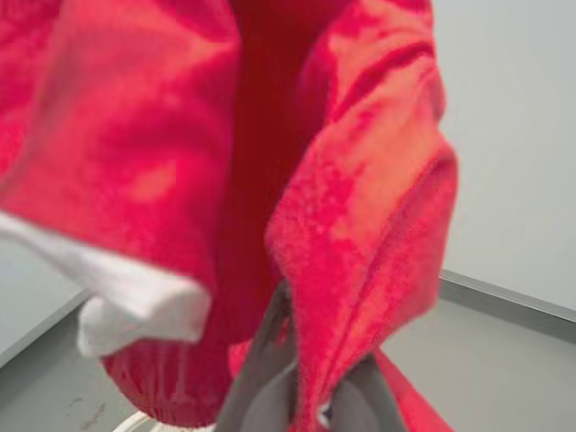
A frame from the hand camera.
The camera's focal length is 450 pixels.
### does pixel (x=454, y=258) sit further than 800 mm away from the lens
no

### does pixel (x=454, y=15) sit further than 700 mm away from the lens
no

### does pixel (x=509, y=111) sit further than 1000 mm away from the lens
no

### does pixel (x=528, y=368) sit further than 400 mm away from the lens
yes

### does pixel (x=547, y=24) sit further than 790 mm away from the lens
no

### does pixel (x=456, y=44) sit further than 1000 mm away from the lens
no

